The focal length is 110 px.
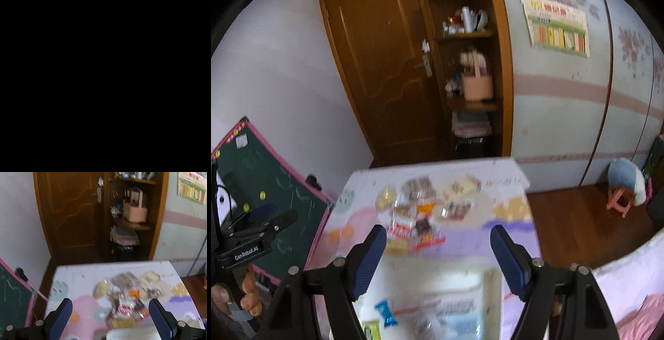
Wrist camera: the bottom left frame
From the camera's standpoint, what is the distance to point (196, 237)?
960mm

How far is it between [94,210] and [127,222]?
55.1 centimetres

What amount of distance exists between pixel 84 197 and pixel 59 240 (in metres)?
0.705

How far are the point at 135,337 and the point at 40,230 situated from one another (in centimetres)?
156.1

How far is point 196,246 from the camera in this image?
1.030 meters

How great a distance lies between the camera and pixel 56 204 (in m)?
1.274

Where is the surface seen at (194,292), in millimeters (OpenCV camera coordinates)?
(1244, 455, 1138)

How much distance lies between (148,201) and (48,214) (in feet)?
3.954

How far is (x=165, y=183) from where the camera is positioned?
635 millimetres

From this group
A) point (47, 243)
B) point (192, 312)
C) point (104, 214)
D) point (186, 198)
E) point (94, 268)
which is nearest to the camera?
point (192, 312)

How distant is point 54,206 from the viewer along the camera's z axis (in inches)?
50.46

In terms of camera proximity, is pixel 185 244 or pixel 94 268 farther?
pixel 185 244

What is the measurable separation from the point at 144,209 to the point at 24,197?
1.229 meters

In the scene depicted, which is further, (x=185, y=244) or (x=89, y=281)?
(x=185, y=244)

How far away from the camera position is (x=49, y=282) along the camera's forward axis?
135.8 cm

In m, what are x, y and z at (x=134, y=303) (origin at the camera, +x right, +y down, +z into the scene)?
(0.113, 0.172, 0.385)

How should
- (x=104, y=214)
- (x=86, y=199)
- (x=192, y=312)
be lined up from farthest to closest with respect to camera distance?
(x=104, y=214) → (x=86, y=199) → (x=192, y=312)

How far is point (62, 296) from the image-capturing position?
17.92 inches

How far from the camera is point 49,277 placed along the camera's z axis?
1415mm

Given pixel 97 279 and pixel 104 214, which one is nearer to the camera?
pixel 97 279

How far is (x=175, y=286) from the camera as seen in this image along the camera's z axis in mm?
471

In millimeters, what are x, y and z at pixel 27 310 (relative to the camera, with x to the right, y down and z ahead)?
(-447, 296, 496)

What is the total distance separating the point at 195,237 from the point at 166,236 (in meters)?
0.425
